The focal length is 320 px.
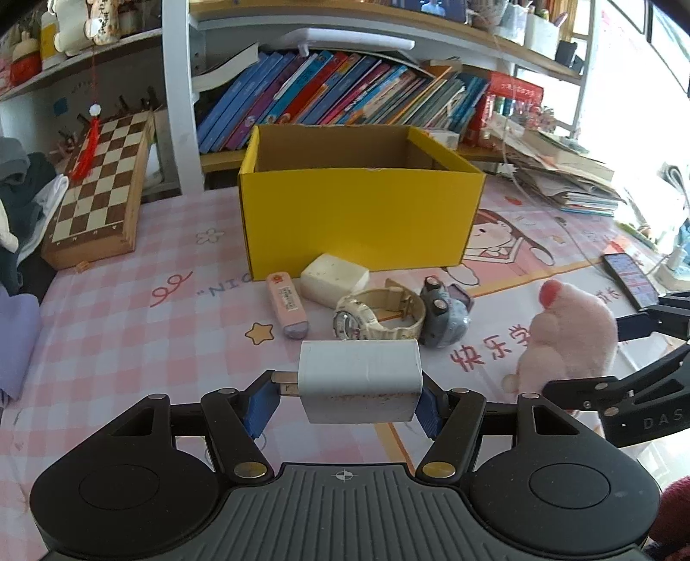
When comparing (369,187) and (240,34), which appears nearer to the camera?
(369,187)

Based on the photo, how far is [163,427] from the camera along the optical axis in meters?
0.071

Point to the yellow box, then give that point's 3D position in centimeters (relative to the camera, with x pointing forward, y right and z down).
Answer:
(360,220), at (29.6, 1.3, -7.3)

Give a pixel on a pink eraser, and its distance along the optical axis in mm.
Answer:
(286, 305), 275 mm

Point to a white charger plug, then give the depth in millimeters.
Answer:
(360, 382), 116 millimeters

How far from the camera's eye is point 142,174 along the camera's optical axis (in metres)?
0.392

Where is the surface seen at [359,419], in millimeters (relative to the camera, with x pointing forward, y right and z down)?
(131, 6, 52)

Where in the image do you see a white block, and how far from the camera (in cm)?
(334, 278), 28.7 cm

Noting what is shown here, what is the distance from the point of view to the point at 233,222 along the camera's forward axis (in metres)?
0.409

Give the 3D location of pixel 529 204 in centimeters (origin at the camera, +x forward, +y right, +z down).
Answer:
(54.6, 36.6, -18.6)

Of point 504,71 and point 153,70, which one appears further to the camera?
point 504,71

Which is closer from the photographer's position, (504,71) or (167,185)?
(167,185)

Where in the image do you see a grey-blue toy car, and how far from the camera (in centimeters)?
[446,317], 24.5 centimeters

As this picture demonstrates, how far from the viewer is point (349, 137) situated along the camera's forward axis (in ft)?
1.419

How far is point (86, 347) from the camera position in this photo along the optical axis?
0.778 ft

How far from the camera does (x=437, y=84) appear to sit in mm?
558

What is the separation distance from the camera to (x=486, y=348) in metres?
0.272

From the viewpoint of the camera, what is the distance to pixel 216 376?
0.235m

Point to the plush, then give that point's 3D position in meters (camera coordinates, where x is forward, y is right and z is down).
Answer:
[569,340], at (0.171, 0.145, 0.028)

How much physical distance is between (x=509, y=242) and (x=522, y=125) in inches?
18.25

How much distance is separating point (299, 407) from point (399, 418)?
11.2cm

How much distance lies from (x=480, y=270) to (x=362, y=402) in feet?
0.971

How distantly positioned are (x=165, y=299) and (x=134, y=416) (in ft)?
0.832
